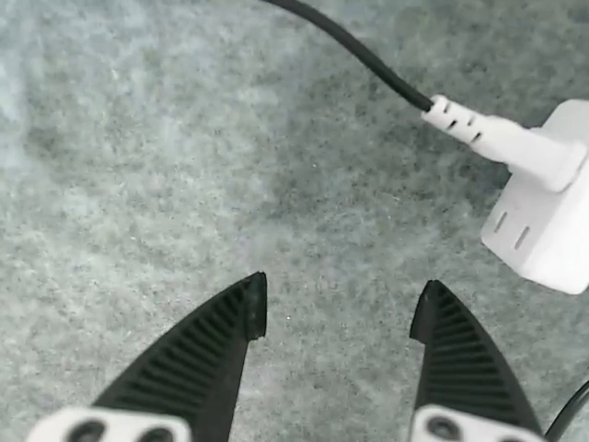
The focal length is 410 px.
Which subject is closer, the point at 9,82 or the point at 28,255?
the point at 9,82

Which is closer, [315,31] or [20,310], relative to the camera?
[315,31]

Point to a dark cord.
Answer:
[351, 46]

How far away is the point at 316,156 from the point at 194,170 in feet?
0.131

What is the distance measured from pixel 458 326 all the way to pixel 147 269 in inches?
4.12

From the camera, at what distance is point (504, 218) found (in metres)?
0.128

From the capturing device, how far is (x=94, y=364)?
0.163m

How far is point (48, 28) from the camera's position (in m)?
0.122

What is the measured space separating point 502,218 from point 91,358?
157 mm

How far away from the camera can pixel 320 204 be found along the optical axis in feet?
0.454

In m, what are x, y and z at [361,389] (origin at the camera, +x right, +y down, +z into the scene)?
(0.023, 0.066, 0.164)

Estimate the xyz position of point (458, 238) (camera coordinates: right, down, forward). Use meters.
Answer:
(0.053, 0.006, 0.141)

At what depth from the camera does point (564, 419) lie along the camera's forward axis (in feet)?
0.521

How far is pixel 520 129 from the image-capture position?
0.108 meters

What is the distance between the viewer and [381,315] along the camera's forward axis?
15.2 centimetres

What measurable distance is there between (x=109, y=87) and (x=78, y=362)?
10.6cm

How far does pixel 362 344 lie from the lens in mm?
157
